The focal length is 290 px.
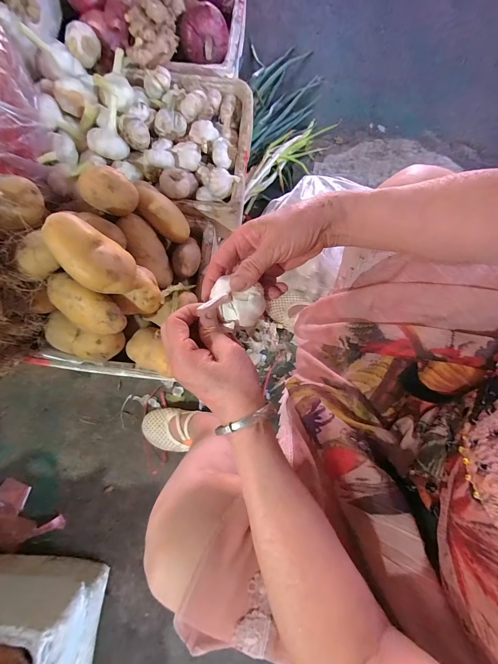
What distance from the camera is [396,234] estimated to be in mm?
296

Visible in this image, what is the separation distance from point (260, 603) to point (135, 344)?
0.37m

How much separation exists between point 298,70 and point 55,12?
0.67 m

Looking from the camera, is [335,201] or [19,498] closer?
[335,201]

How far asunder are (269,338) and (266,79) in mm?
780

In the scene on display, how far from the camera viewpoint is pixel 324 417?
0.33 m

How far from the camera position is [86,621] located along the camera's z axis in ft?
1.82

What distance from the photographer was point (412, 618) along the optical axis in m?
0.24

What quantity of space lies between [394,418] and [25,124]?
2.114 feet

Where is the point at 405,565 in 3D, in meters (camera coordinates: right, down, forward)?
(0.137, 0.203, 0.255)

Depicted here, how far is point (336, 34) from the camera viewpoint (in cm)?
101.8

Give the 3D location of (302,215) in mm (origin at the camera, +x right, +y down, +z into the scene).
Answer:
(51, -112, 280)

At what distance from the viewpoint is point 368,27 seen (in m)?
1.04

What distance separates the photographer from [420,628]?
0.24m

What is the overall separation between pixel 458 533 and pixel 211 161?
0.65m

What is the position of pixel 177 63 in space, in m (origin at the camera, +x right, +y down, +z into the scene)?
(-0.145, -0.547, 0.593)

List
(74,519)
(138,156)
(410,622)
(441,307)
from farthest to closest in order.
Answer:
(74,519) → (138,156) → (441,307) → (410,622)

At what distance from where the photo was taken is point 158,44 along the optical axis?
54.6 centimetres

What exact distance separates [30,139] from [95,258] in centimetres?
25.4

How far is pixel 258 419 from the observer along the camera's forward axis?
0.837 feet

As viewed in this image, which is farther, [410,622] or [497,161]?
[497,161]

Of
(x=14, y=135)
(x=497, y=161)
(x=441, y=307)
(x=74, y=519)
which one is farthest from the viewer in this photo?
(x=497, y=161)
